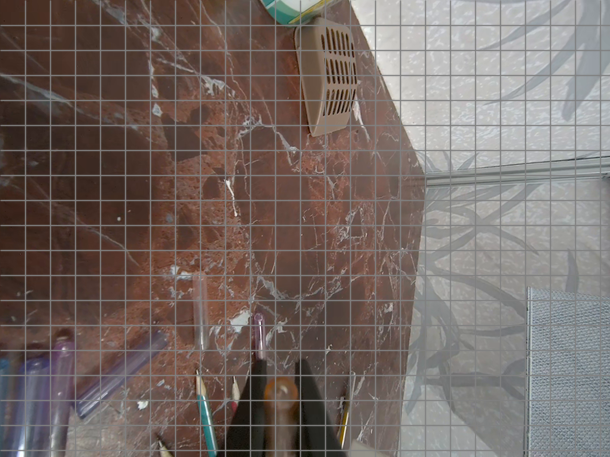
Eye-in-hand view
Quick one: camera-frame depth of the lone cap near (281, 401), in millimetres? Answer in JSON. {"estimate_mm": 78}
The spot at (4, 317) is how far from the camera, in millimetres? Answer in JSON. {"estimate_mm": 93}
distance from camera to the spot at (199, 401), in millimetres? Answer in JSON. {"estimate_mm": 166}
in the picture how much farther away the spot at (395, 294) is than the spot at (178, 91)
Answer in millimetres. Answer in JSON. {"estimate_mm": 390}
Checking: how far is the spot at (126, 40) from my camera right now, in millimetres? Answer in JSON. {"estimate_mm": 125}
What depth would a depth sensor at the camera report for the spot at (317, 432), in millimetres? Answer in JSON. {"estimate_mm": 62}
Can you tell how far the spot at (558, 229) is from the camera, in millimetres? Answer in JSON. {"estimate_mm": 621}
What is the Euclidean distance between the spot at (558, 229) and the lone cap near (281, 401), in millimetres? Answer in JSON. {"estimate_mm": 780}
